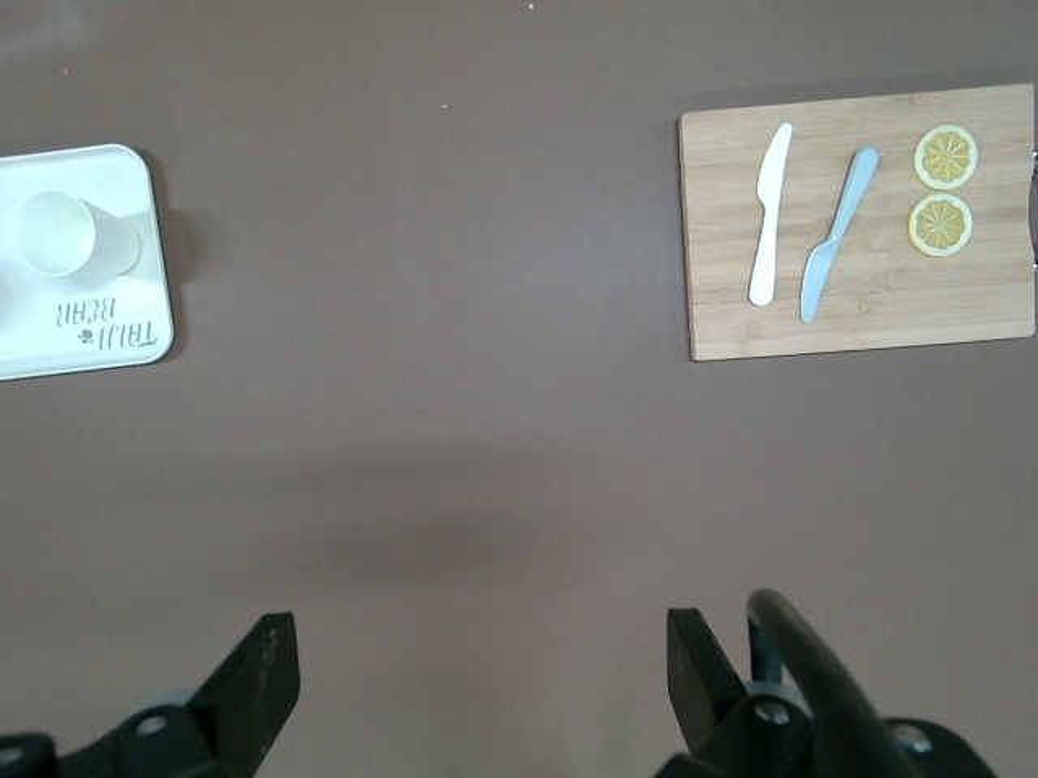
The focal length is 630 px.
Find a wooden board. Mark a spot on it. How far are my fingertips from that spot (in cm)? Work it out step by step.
Where the fingertips would meet: pixel (481, 619), depth ≈ 16.4 cm
Wooden board: pixel (892, 295), depth ≈ 60.4 cm
Forward = object depth - fingertip depth = 60.4 - 16.4 = 44.0 cm
Right of the fingertips ≈ 36.9 cm
Down from the fingertips ≈ -15.3 cm
Straight-line distance = √(forward² + right² + down²) = √(44.0² + 36.9² + (-15.3)²) = 59.4 cm
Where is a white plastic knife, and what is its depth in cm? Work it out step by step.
Pixel: (772, 169)
Edge pixels: (758, 305), (778, 126)
Size in the image = √((778 - 758)² + (305 - 126)²) = 180 px
Physical size ≈ 17.0 cm
Distance = focal length × physical size / size in the image = 630 × 17.0 / 180 = 59.5 cm
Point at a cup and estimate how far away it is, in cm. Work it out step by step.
Pixel: (62, 235)
Edge pixels: (76, 196), (76, 273)
Size in the image = 273 - 196 = 77 px
Physical size ≈ 7.1 cm
Distance = focal length × physical size / size in the image = 630 × 7.1 / 77 = 58.1 cm
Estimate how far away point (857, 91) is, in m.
0.601
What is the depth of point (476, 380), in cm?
63.5
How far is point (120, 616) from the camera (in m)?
0.666
